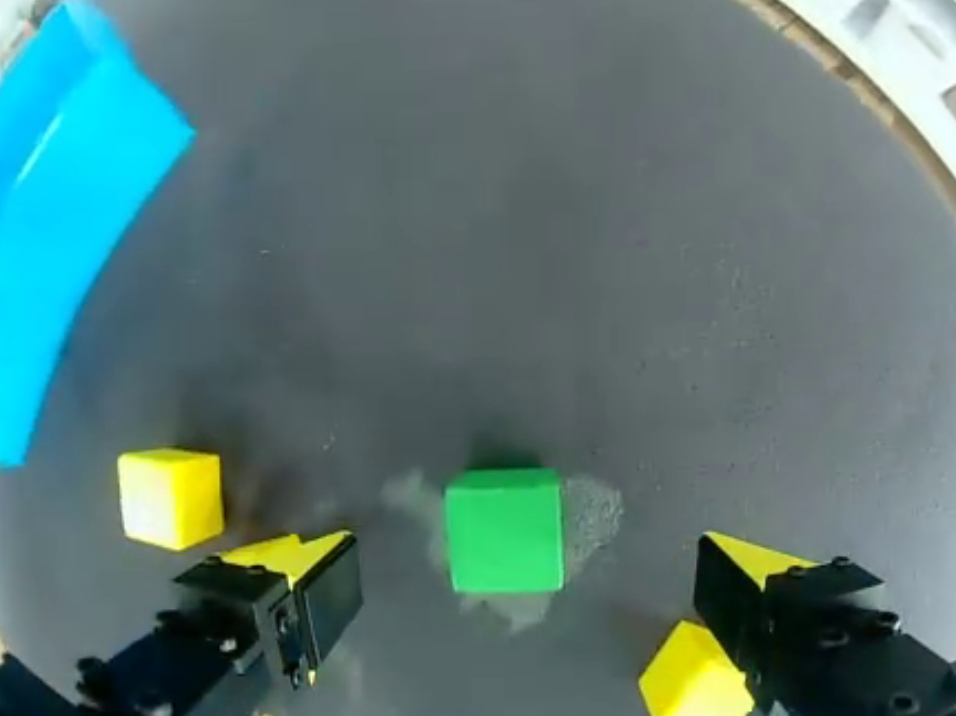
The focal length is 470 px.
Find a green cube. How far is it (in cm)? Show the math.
Pixel: (502, 513)
Edges: (446, 534), (559, 529)
Span in the image = √((559 − 446)² + (534 − 529)²) = 113 px
Physical span ≈ 2.9 cm
Depth = focal length × physical span ÷ span in the image = 470 × 2.9 ÷ 113 = 12.1 cm
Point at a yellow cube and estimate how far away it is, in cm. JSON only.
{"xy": [171, 508], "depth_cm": 11.3}
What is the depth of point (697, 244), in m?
0.145
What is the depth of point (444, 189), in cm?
14.5
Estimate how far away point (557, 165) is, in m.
0.146
